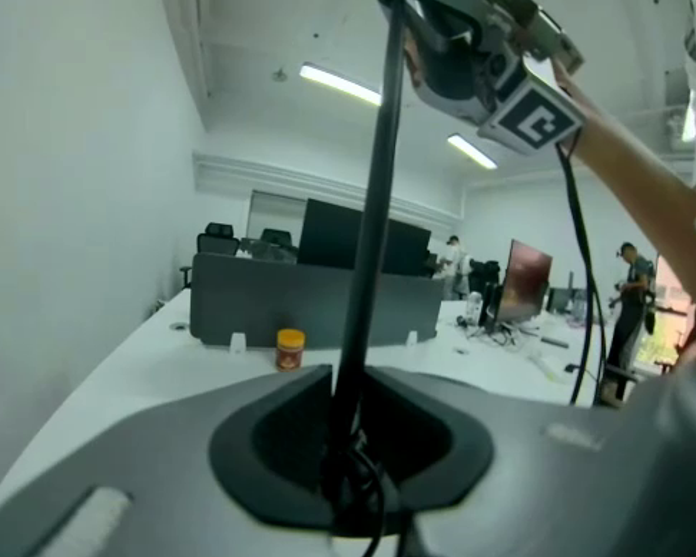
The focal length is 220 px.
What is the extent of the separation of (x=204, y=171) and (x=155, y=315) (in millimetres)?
3113

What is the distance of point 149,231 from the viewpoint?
1.509 meters

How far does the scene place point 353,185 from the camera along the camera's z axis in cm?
316.8

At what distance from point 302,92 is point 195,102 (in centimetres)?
154.5

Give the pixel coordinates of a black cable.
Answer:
[380,516]

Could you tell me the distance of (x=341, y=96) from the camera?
2611 millimetres

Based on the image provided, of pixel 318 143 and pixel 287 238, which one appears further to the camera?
pixel 318 143

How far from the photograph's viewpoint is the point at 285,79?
1829 mm

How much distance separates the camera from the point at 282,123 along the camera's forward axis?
2.888 m

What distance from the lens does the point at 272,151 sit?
2.960 meters

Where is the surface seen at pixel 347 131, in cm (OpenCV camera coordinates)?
(0.3, -261.2, 334.0)

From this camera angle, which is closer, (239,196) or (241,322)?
(241,322)

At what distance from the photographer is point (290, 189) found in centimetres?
339.3

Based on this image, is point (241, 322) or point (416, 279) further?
point (416, 279)

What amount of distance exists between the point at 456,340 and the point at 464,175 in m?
5.027

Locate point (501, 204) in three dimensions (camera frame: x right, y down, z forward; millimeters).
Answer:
(3103, -1450, 3684)

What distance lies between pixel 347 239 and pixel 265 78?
10.562ft

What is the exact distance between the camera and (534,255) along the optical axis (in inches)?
35.26
